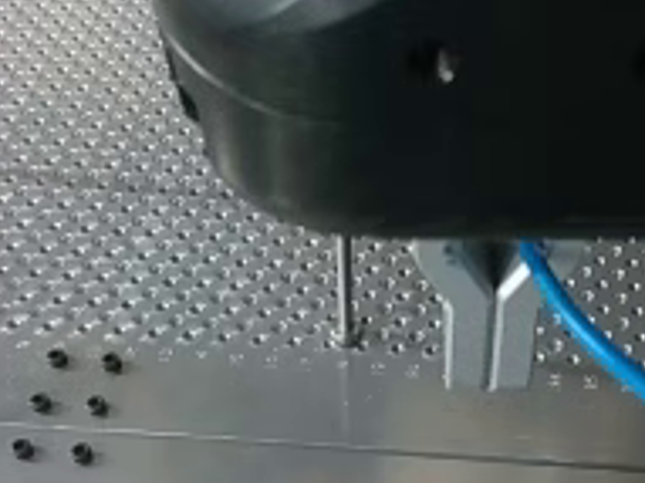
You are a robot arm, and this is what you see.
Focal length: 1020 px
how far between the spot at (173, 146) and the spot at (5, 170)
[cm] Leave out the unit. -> 11.0
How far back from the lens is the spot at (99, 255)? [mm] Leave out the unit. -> 645
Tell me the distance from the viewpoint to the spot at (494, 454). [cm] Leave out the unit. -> 53.0
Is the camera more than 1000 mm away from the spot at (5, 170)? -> no
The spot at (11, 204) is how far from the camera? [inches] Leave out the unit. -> 26.7
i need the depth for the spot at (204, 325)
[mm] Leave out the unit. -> 601
